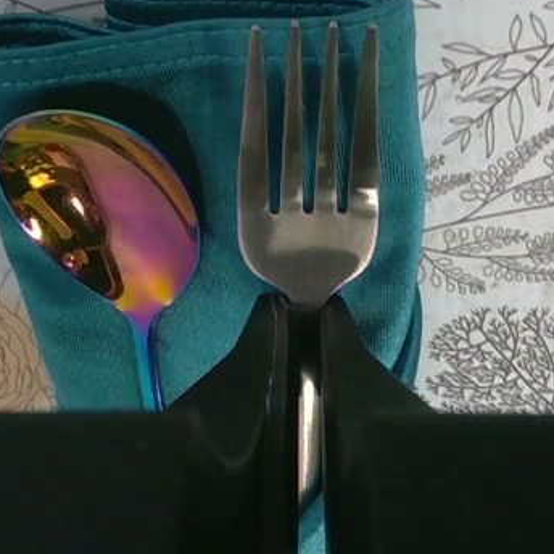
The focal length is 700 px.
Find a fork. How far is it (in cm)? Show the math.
Position in the image: (303, 247)
Endpoints: (247, 263), (365, 267)
Apparent size = sqrt((365 - 247)^2 + (267 - 263)^2) = 118 px
Real size ≈ 2.2 cm
Depth = focal length * real size / apparent size = 700 * 2.2 / 118 = 13.1 cm
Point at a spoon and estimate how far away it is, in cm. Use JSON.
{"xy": [95, 192], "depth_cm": 13.3}
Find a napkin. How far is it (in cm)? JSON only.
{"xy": [147, 70], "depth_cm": 13.0}
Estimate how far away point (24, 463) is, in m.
0.03
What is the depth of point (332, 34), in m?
0.12
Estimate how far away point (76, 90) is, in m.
0.13
